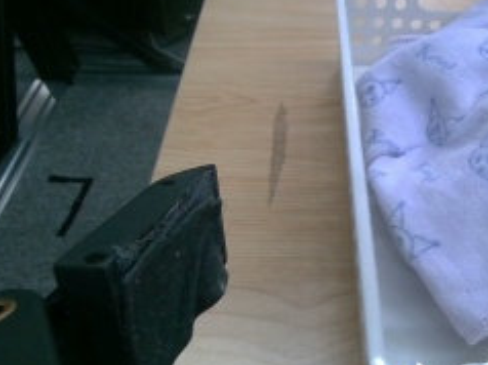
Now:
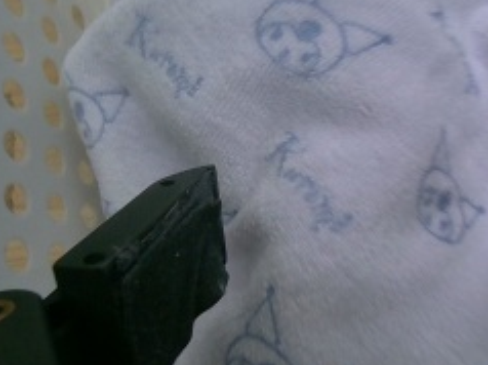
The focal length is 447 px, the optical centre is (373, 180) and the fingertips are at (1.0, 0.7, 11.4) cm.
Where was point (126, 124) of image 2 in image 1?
[396, 94]
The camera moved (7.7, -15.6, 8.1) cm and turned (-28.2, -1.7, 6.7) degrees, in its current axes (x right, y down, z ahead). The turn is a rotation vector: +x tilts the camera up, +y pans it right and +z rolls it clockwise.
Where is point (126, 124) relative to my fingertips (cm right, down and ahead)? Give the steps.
Same point in image 1: (396, 94)
Lens distortion: small
With the camera's turn undone = (396, 94) rotated by (28.2, 1.7, -6.7) degrees = (389, -187)
Parallax in y = -187 - 124 = -311 px
Pixels from centre = -187 - 180 = -367 px
Depth = (focal length · move down - pixels from centre · move ahead) / parallax = (447 · (-15.6) - (-367) · 8.1) / (-311) = (-6973.2 - (-2972.7)) / (-311) = -4000.5 / (-311) = 12.9 cm
Right of the camera = (x - centre x) · depth / focal length = (126 - 373) · 12.9 / 447 = -7.1 cm
Down from the camera = (y - centre y) · depth / focal length = (124 - 180) · 12.9 / 447 = -1.6 cm
Offset = (right, down, depth) - fingertips = (-7.1, -1.6, 12.9) - (1.0, 0.7, 11.4) = (-8.1, -2.3, 1.5) cm
Between the fingers? no
